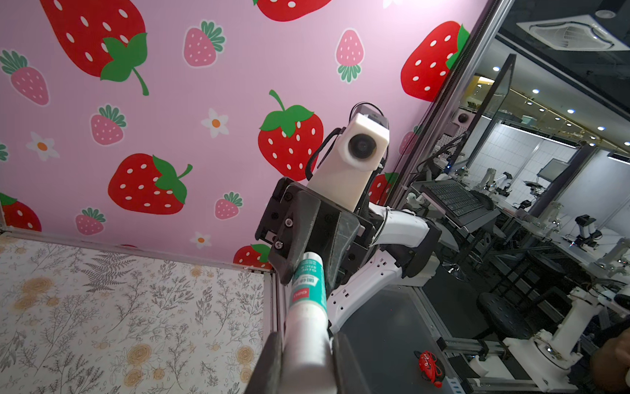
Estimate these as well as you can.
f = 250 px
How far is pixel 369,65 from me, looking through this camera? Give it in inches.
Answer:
about 22.8 inches
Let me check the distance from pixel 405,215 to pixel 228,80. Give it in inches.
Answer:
about 18.3 inches
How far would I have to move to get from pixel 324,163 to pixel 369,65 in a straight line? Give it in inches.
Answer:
about 17.7 inches
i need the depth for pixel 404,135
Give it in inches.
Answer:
about 26.5 inches
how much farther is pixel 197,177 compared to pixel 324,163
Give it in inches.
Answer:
about 16.0 inches
